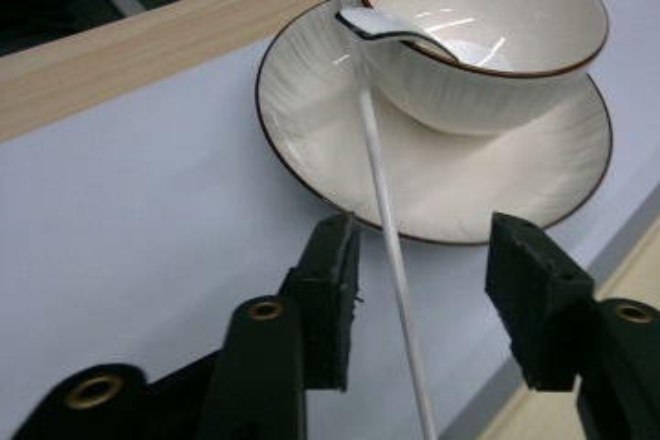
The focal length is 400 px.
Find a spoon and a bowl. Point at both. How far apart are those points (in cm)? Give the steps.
Spoon: pixel (373, 24), depth ≈ 12.9 cm
Bowl: pixel (527, 43), depth ≈ 21.0 cm
Gap across the image ≈ 8.5 cm
Depth gap = 21.0 − 12.9 = 8.1 cm
Straight-line distance = √(gap across the image² + depth gap²) = √(8.5² + 8.1²) = 11.7 cm
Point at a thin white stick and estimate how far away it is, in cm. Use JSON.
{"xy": [409, 343], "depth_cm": 16.6}
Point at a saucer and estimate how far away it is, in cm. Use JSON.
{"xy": [525, 173], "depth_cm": 21.0}
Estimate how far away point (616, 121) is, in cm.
25.8
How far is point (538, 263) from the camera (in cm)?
7.6
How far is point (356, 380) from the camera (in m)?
0.158
